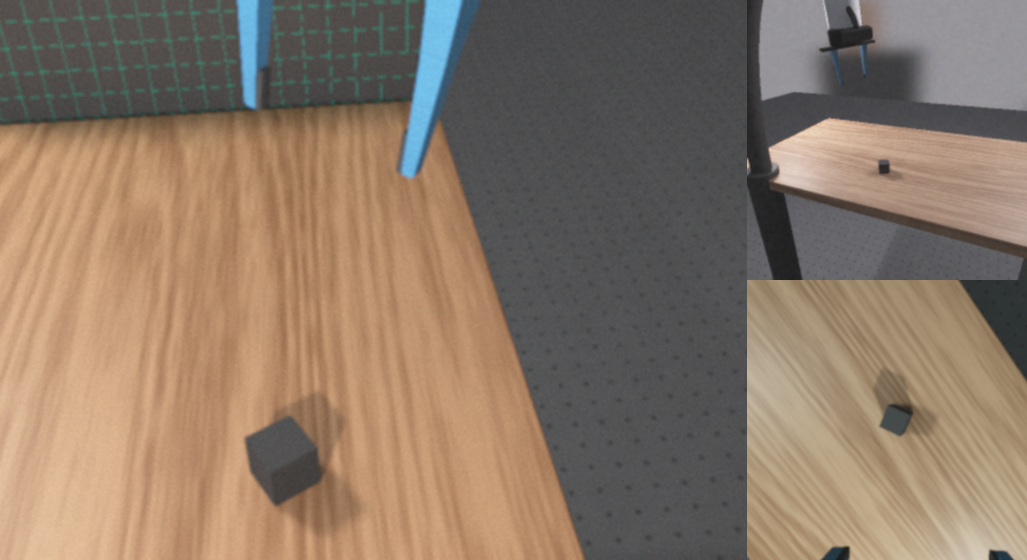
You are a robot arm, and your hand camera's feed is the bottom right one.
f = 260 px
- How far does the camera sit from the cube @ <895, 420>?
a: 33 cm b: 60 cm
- a
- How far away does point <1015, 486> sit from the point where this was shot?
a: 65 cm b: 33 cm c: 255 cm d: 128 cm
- b
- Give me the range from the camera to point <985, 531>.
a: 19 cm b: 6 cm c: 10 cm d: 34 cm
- d
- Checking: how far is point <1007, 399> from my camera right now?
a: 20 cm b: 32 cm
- b
